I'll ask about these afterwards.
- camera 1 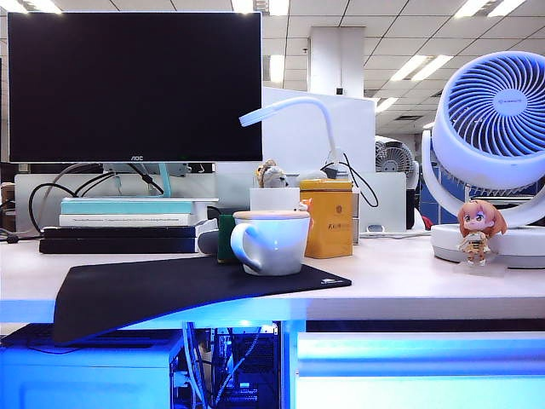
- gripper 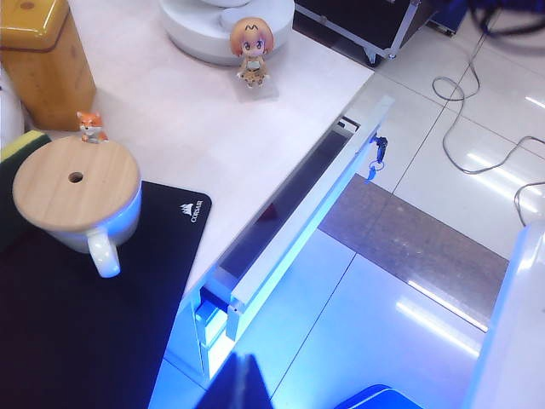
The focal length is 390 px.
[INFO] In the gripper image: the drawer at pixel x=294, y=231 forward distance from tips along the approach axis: 31.0 cm.
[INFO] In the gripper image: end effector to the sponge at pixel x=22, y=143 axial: 28.3 cm.
